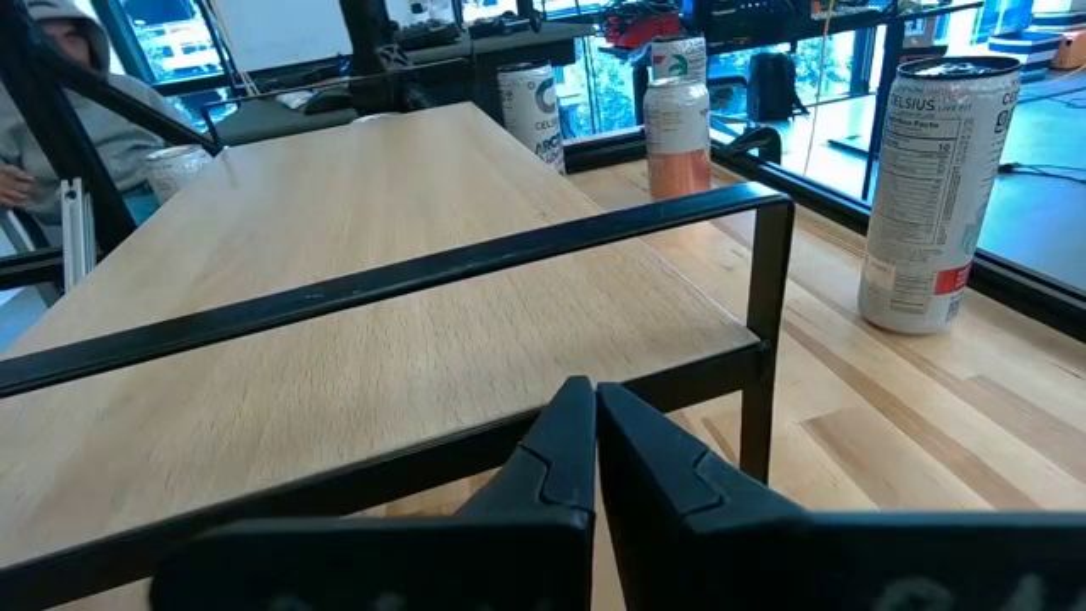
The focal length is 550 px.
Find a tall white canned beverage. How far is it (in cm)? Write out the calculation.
Location: (676, 95)
Opposite edges: (647, 139), (708, 135)
Size in the image = sqrt((708 - 647)^2 + (139 - 135)^2) = 61 px
Actual size ≈ 6.1 cm
Depth = focal length * actual size / size in the image = 550 * 6.1 / 61 = 55.0 cm
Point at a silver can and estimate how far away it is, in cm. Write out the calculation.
Location: (175, 163)
Opposite edges: (150, 184), (195, 145)
Size in the image = sqrt((195 - 150)^2 + (184 - 145)^2) = 60 px
Actual size ≈ 6.0 cm
Depth = focal length * actual size / size in the image = 550 * 6.0 / 60 = 55.0 cm
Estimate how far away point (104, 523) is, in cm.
9.6
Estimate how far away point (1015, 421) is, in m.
0.275
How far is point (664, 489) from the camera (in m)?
0.064
